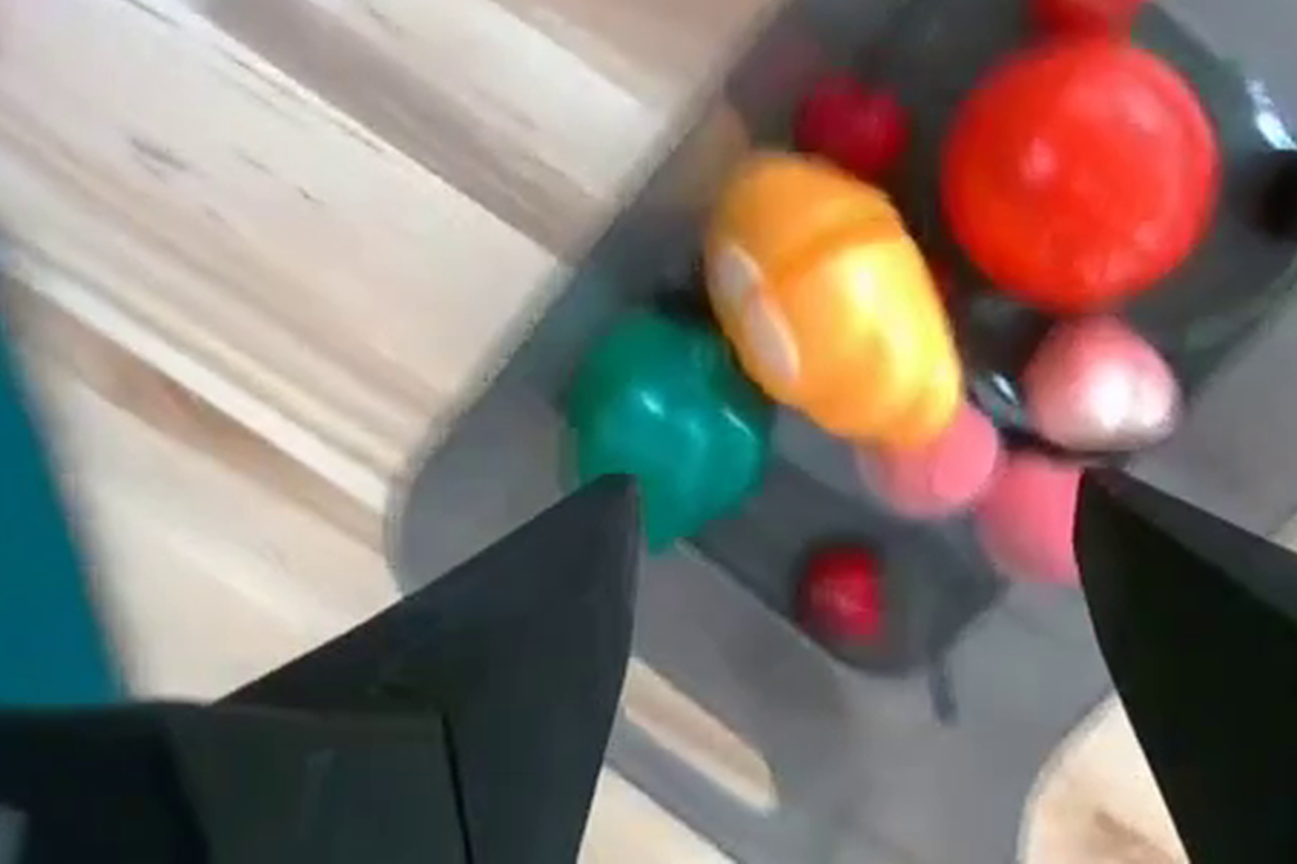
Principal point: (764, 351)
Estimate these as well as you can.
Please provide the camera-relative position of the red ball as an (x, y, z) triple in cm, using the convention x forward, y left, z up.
[18.1, -5.8, 3.7]

